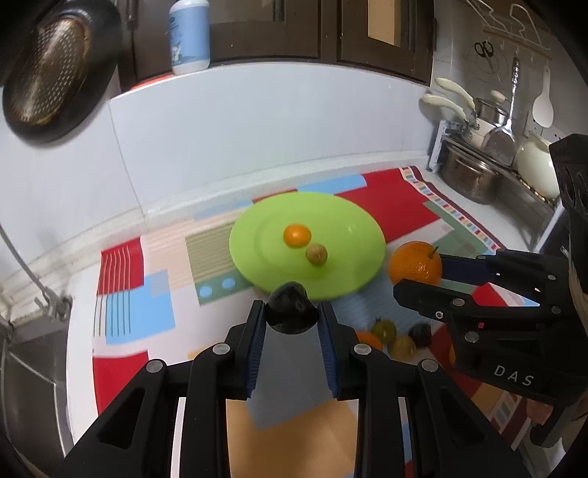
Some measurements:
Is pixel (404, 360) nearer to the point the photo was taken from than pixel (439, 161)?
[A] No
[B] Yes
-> [B]
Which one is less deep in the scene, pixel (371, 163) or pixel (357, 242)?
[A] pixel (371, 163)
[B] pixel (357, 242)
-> [B]
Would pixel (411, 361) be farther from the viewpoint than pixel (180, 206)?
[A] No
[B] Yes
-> [A]
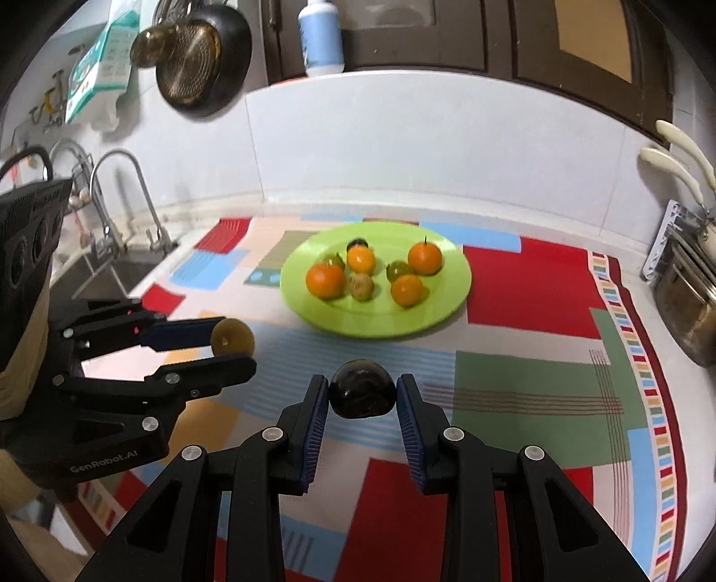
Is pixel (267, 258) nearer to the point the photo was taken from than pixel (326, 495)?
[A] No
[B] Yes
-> [A]
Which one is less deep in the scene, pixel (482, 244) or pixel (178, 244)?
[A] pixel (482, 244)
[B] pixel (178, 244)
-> [A]
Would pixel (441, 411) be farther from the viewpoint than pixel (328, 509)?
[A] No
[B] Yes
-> [A]
